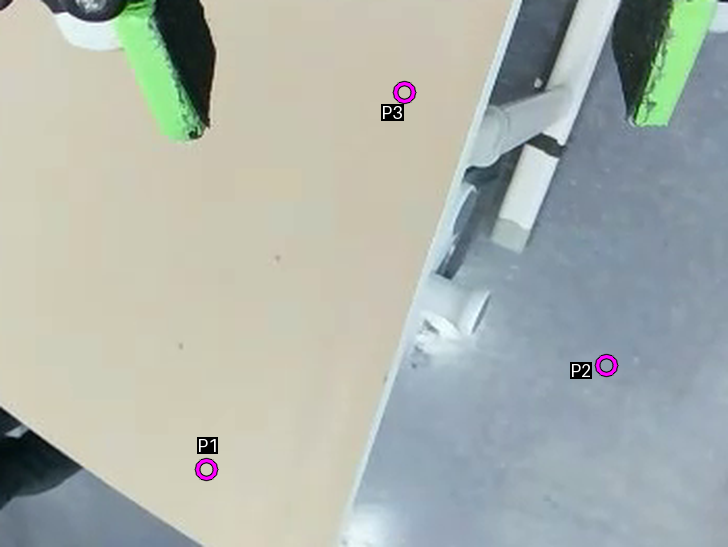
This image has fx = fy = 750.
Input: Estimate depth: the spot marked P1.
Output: Its depth is about 0.460m.
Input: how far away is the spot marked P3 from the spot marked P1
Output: Roughly 0.266m.
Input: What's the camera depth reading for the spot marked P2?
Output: It's roughly 1.270m from the lens.
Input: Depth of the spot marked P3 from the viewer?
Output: It's roughly 0.339m from the lens.
